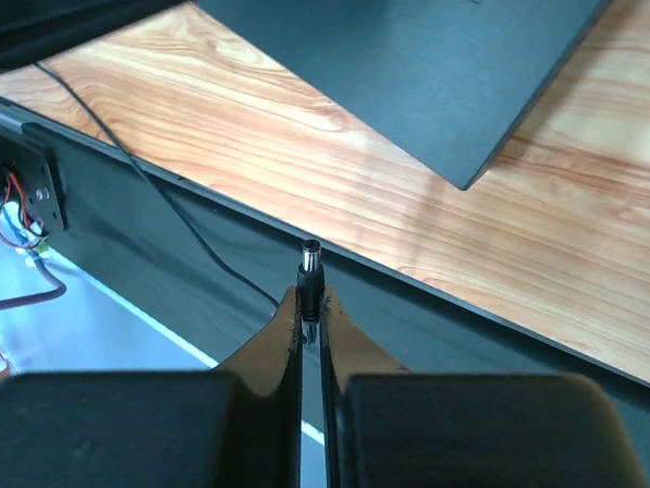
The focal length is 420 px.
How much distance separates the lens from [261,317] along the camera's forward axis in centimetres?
24.7

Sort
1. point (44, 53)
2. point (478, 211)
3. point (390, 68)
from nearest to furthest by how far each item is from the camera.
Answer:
point (44, 53)
point (390, 68)
point (478, 211)

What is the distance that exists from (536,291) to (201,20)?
18.2 cm

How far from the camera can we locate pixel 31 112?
0.32m

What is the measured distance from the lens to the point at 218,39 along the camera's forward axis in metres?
0.19

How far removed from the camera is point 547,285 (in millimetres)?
149

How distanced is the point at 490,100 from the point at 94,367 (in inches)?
19.38

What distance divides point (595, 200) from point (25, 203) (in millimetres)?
431

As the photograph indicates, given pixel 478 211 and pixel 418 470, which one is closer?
pixel 418 470

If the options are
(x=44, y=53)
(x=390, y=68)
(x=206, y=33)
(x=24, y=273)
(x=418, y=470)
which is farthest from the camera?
(x=24, y=273)

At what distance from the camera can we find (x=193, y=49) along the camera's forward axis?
0.657 feet

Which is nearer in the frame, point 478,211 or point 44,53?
point 44,53

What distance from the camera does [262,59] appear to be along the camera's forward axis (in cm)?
18.0

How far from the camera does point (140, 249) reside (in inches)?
11.77

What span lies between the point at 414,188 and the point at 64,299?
16.26 inches

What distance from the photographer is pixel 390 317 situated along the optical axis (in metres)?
0.19

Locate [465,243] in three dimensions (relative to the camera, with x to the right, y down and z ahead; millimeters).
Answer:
(53, 0, 160)

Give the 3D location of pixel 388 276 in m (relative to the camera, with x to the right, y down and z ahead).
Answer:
(0.028, 0.014, 0.188)

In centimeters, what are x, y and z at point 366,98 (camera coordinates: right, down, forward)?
(1.3, -4.5, 13.2)

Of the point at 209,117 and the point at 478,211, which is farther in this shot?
the point at 209,117

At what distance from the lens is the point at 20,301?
1.093 ft

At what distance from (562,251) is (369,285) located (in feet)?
0.26

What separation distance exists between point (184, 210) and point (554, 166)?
0.650 ft
